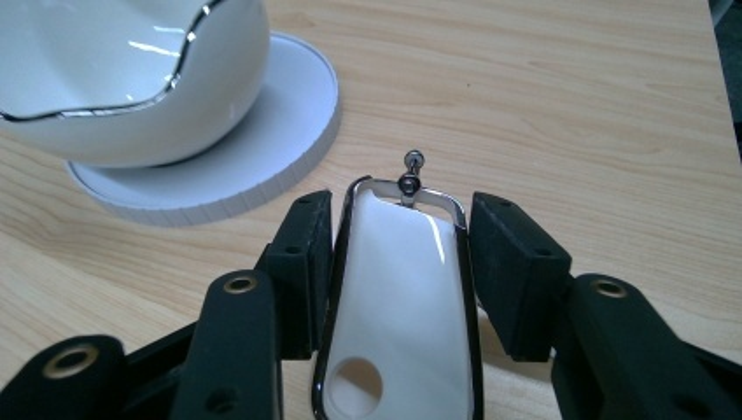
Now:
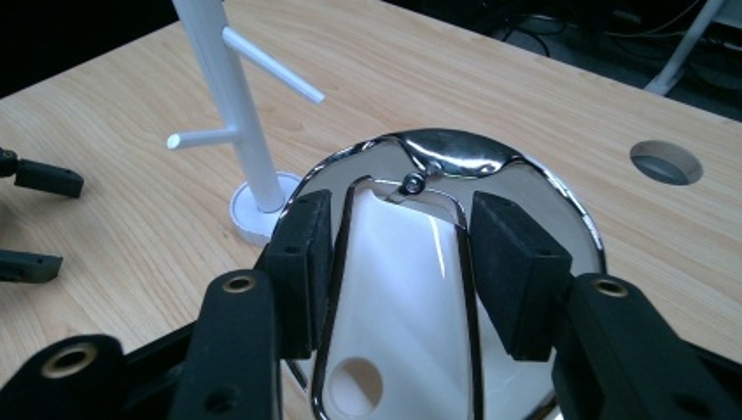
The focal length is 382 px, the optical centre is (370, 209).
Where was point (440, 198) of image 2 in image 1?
moved
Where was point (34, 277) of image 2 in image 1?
out of view
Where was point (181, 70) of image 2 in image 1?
out of view
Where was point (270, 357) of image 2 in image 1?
on the gripper
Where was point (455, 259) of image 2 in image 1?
moved
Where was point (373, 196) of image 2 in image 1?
moved
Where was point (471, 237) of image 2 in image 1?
on the gripper
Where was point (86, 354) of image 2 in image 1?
on the gripper
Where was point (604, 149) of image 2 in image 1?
out of view
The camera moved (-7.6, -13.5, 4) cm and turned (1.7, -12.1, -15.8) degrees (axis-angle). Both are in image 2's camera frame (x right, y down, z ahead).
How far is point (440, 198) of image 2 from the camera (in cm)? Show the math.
In image 1: it moved, so can't triangulate
Depth by eye: about 12.5 cm
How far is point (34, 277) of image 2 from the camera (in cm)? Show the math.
In image 1: out of view, so can't triangulate
Depth by eye: about 24.2 cm
